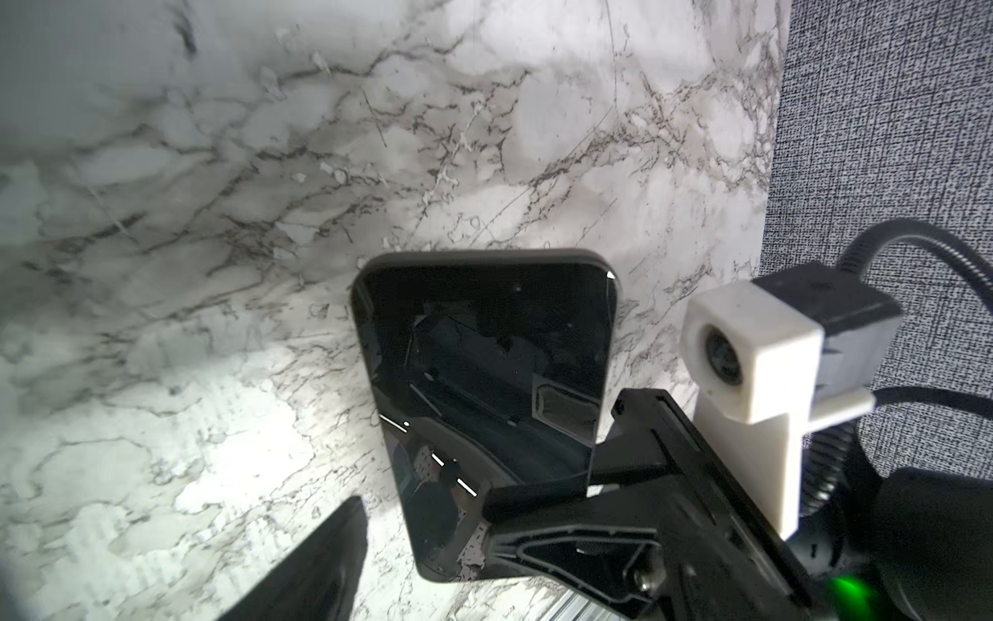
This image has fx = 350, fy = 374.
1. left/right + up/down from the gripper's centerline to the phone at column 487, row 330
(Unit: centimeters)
0.5 cm left, 4.2 cm up
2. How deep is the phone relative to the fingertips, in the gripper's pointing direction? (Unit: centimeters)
2.2 cm
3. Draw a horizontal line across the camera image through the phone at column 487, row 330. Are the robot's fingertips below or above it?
below
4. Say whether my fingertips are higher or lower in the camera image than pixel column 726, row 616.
higher
